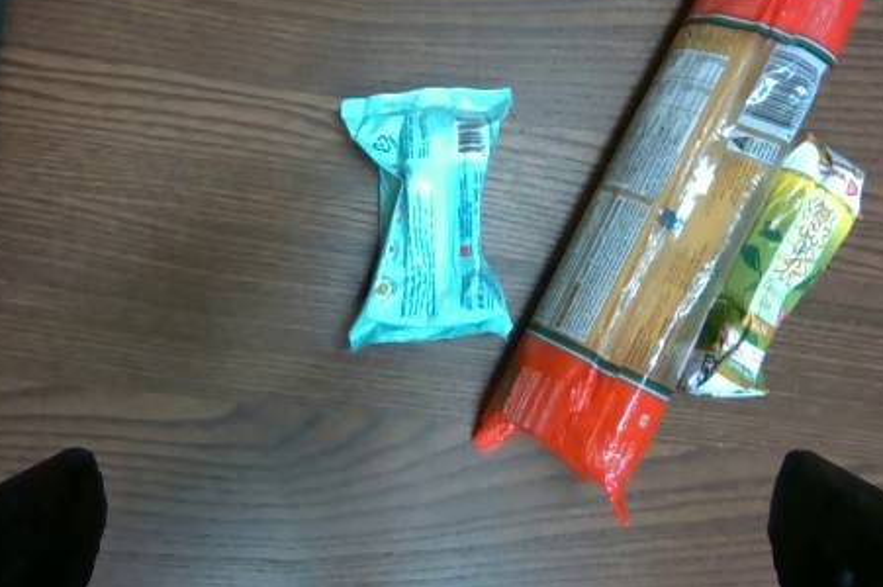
How far does the TCP still need to travel forward to reach the level of the red-ended packet located at 588,380?
(A) 0.172 metres (B) 0.271 metres (C) 0.109 metres
A
Advance the TCP 0.44 metres along its approach direction: would it remain short of the teal packet located at 427,130?
(A) Yes (B) No
B
Should the TCP slide left or right to align with the red-ended packet located at 588,380?
(A) right (B) left
A
